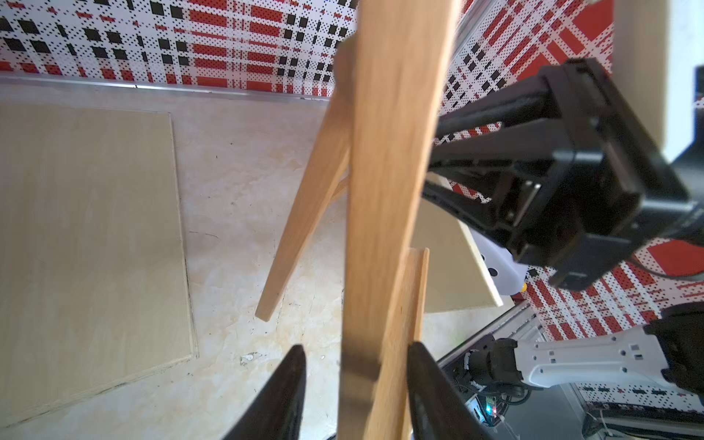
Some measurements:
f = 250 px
### What's the depth to the pale wooden board @ (96, 321)? Use a full sentence.
The camera is separated from the pale wooden board @ (96, 321) by 34.6 centimeters.

### How much lateral travel brings the tool tip in line with the pale wooden board @ (96, 321)? Use a full sentence.
Measured sideways from the fingers, the position of the pale wooden board @ (96, 321) is 36.3 centimeters left.

